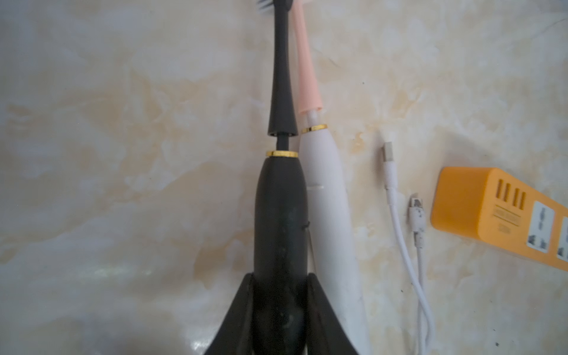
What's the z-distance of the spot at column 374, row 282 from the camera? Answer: approx. 140 millimeters
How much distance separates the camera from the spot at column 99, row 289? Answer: approx. 88 millimeters
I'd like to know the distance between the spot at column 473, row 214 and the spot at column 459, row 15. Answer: approx. 155 millimeters
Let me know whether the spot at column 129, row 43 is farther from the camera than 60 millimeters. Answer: yes
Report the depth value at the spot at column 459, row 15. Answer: approx. 167 millimeters
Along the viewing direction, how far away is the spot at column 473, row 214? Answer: approx. 134 millimeters
